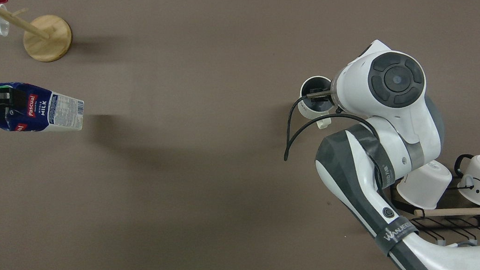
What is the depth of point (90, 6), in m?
0.892
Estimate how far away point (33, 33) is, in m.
0.841
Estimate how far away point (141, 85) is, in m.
0.868
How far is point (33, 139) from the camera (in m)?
0.851
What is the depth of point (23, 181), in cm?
84.2
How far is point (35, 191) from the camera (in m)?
0.841
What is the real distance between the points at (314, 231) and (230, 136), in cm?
33.2
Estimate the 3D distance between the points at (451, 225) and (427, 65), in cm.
42.6
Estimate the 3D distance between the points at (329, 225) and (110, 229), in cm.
56.2
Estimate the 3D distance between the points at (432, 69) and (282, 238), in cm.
61.2
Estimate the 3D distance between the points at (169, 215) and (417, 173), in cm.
61.6
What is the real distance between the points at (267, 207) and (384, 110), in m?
0.517
